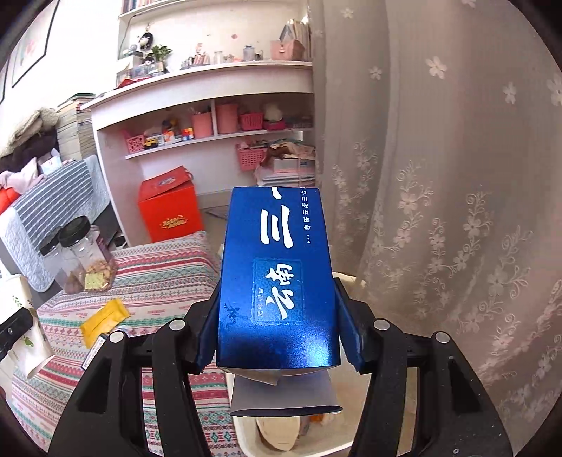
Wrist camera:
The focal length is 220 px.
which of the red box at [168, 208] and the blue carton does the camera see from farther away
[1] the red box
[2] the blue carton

[1]

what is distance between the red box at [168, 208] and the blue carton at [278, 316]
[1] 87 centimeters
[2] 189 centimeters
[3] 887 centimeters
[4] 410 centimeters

[1]

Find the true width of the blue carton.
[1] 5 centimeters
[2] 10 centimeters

[1]

